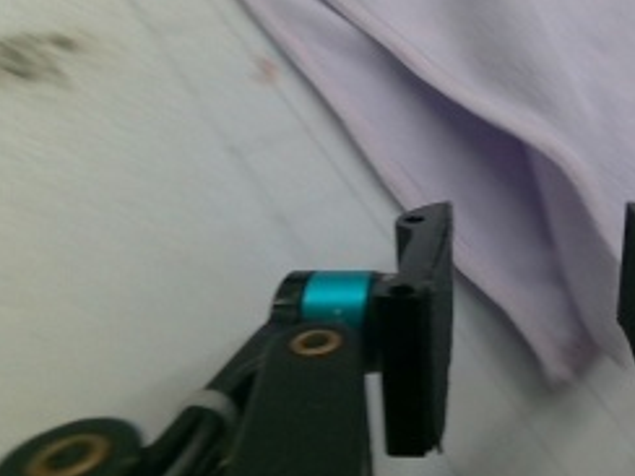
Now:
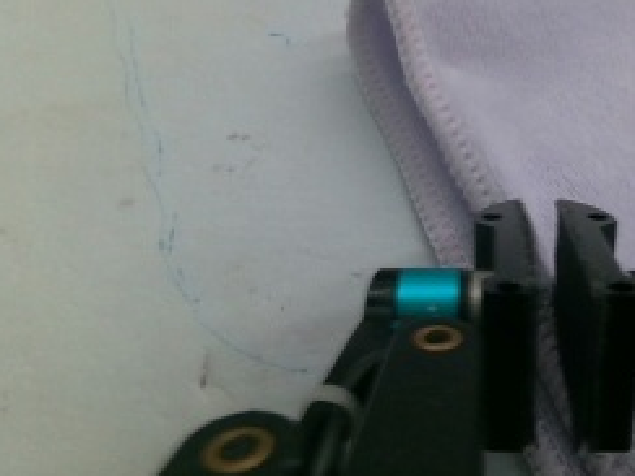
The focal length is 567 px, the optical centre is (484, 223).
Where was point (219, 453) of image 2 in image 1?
on the gripper
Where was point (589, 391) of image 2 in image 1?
on the gripper
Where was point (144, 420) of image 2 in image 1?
out of view
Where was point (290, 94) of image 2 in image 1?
out of view
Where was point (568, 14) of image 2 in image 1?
out of view
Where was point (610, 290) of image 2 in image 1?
on the gripper
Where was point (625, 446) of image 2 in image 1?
on the gripper
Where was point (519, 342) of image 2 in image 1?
on the gripper
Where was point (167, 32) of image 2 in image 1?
out of view
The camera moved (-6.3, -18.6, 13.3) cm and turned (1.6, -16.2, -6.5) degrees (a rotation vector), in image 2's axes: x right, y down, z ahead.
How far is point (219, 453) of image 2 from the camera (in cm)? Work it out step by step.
Match in image 1: it moves with the camera, so can't triangulate
Estimated depth ≈ 5.5 cm
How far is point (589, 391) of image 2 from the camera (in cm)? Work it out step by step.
Match in image 1: it moves with the camera, so can't triangulate
Estimated depth ≈ 7.8 cm
